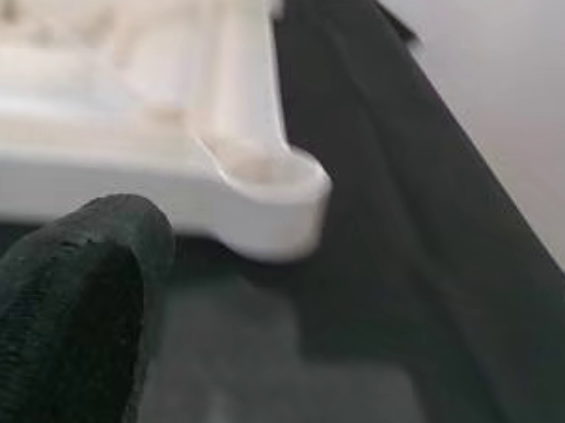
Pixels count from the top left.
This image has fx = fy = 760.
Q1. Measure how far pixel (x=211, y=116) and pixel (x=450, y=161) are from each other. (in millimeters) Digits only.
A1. 153

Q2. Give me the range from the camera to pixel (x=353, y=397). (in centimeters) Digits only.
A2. 27.7

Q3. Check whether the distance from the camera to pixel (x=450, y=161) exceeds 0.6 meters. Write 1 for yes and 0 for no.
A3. 0

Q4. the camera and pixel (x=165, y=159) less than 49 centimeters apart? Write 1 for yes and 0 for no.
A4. 1

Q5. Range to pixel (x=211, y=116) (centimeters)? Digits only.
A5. 40.6

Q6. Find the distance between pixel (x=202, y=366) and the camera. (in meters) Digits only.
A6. 0.287

